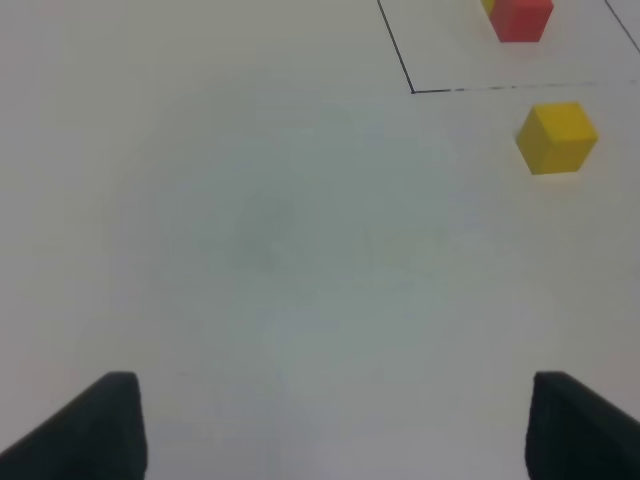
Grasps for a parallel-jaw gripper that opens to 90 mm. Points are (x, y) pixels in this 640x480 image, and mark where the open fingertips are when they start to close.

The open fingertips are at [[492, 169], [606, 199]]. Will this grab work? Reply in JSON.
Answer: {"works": false, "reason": "misses"}

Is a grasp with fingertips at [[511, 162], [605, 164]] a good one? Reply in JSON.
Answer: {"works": true}

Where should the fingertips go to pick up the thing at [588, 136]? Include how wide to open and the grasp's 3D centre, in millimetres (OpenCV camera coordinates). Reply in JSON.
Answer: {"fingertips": [[497, 139], [606, 165]], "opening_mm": 87, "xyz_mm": [181, -74, 490]}

